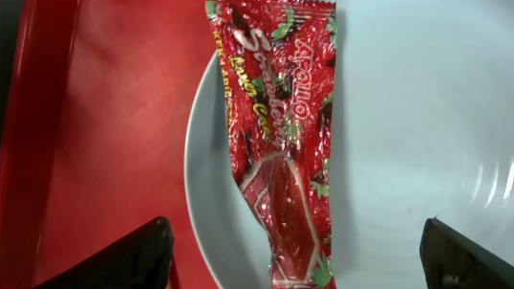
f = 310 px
If the image were rotated by two quarter turns, would the plate at (469, 106) sit on the right or left?
a) left b) right
a
Is the plate at (469, 106) less or more of a hazard to an arm working on the right side of the view than to one on the left?
a) less b) more
b
